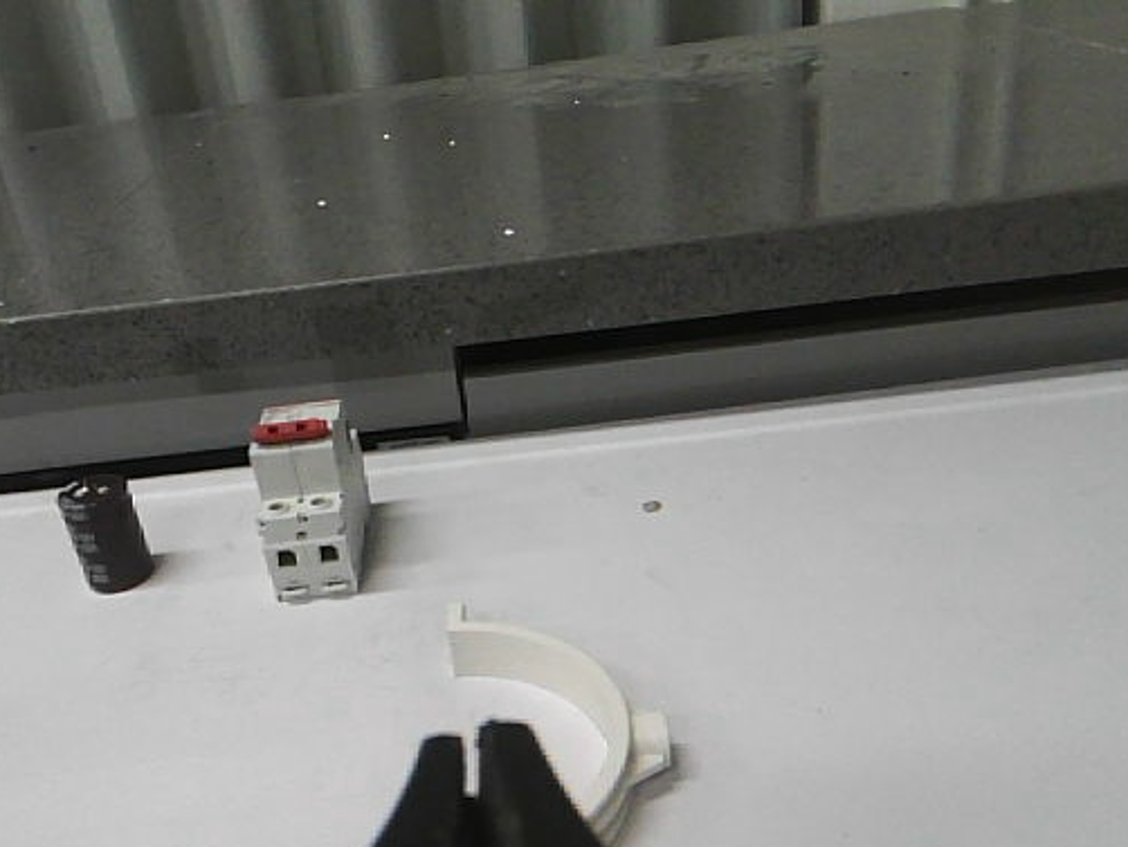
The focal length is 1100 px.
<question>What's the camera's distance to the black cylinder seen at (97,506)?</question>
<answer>47.7 centimeters</answer>
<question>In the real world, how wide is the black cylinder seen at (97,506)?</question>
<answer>2.8 centimeters</answer>
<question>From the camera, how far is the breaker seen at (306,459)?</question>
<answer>45.3 centimeters</answer>
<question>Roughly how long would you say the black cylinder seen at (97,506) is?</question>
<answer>5.2 centimeters</answer>
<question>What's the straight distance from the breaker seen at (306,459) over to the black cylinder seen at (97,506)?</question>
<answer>9.8 centimeters</answer>
